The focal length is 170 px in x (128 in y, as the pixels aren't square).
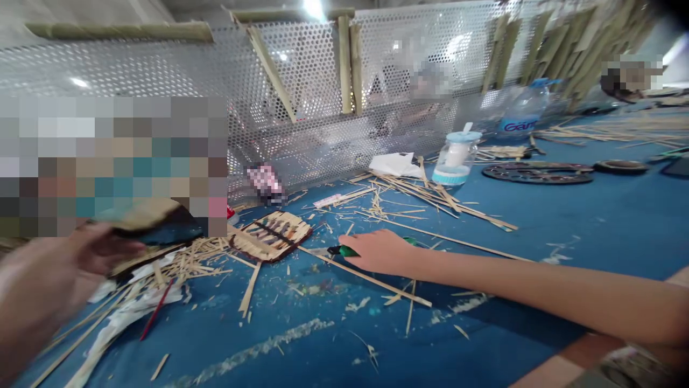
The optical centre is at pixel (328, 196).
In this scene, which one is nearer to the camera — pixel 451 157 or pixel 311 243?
pixel 311 243

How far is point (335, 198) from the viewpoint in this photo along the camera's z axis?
1.616ft

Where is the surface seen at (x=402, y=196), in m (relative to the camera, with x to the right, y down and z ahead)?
(0.198, 0.000, 0.456)

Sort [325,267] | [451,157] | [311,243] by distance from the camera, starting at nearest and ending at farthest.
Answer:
1. [325,267]
2. [311,243]
3. [451,157]

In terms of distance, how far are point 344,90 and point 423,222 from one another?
0.461 metres

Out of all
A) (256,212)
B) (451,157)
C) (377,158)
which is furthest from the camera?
(377,158)

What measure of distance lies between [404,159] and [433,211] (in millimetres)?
255

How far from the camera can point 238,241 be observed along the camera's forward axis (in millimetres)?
399

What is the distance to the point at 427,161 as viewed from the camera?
629 millimetres

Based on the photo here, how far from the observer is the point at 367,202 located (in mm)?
456

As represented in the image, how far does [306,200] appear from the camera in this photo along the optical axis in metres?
0.528

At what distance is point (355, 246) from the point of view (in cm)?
27.8

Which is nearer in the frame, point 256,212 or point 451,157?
point 451,157

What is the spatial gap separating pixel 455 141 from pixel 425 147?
1.054 ft

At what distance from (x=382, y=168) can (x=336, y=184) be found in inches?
6.68

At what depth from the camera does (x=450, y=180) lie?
484 millimetres

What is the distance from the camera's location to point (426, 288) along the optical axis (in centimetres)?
24.2

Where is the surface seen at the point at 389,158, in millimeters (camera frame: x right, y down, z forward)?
(198, -165, 557)

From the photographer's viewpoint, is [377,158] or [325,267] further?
[377,158]

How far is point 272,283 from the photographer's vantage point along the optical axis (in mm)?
291

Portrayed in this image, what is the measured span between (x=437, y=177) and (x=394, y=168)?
127mm

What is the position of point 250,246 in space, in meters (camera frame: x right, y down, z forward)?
(-0.171, 0.146, 0.371)

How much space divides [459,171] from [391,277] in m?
0.398
